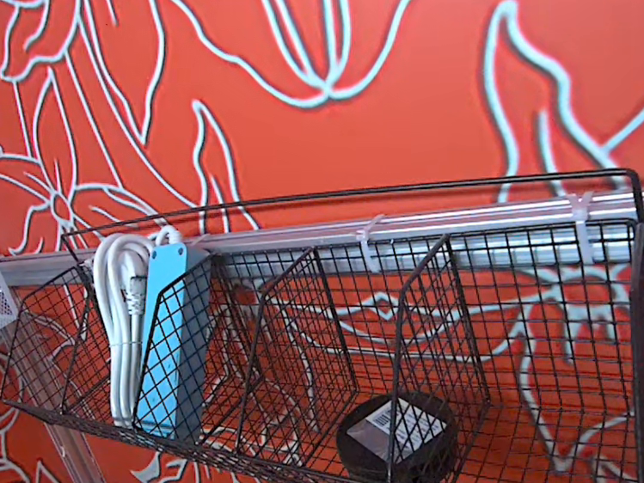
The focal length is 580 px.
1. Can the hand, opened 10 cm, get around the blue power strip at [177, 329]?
Yes.
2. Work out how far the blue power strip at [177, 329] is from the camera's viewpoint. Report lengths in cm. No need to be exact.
Approx. 48 cm.
